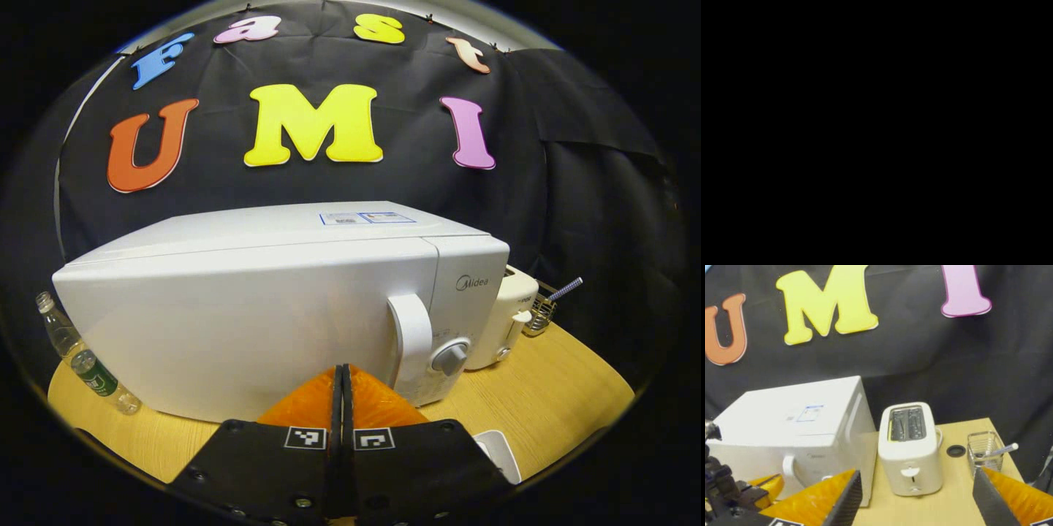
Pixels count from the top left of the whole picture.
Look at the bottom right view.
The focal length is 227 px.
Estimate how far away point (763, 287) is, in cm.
66.0
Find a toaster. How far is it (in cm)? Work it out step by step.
Location: (910, 458)
Endpoints: (878, 449), (939, 448)
Span in pixels = √((939 − 878)² + (449 − 448)²) = 61 px
Real span ≈ 12.5 cm
Distance from the camera = focal length × real span / span in pixels = 227 × 12.5 / 61 = 46.5 cm
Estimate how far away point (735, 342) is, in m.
0.711
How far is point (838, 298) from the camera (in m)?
0.713
